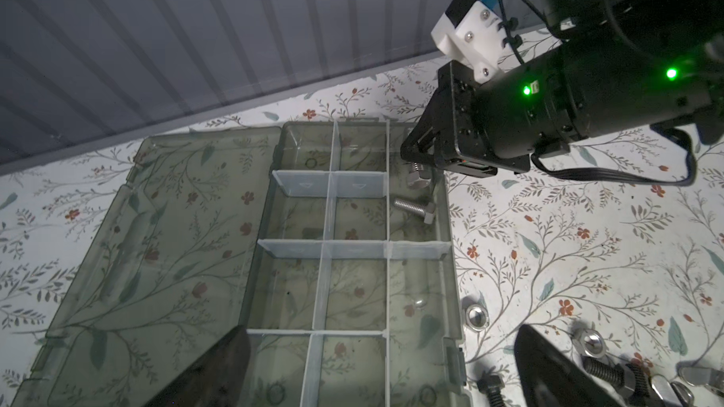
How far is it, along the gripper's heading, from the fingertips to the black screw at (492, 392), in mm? Around 74 millimetres to go.
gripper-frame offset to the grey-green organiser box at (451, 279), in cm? Move 7.2 centimetres to the right, 10.8 centimetres down and 13.7 centimetres forward.
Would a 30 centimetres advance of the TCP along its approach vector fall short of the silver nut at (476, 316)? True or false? false
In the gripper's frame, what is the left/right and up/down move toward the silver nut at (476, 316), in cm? Aligning the claw with the silver nut at (476, 316) in the gripper frame takes 10.2 centimetres to the right and 15.1 centimetres down.
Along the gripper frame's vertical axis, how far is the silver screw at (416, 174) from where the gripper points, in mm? For the arm to point straight at the silver screw at (416, 174), its up/down shift in the gripper's own frame is 53 millimetres down.
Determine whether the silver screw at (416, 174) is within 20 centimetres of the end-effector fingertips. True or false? false
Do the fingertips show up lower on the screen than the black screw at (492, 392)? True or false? False.
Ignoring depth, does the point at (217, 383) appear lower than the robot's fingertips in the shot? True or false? True.
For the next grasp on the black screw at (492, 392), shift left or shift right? Right, I think.
